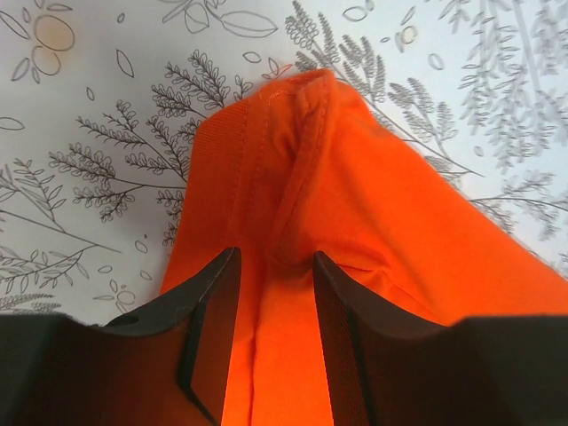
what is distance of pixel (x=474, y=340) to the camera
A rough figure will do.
From where the picture was taken, pixel (x=474, y=340) is about 3 cm away.
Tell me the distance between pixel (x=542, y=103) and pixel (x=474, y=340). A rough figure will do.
A string stretched from pixel (x=542, y=103) to pixel (x=474, y=340) would measure 17 cm.
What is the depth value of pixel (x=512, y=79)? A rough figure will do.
The depth of pixel (x=512, y=79) is 15 cm.
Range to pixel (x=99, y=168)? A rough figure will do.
Measured from the camera, pixel (x=99, y=168) is 14 cm away.
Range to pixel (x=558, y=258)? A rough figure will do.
Pixel (x=558, y=258) appears at a camera distance of 19 cm.
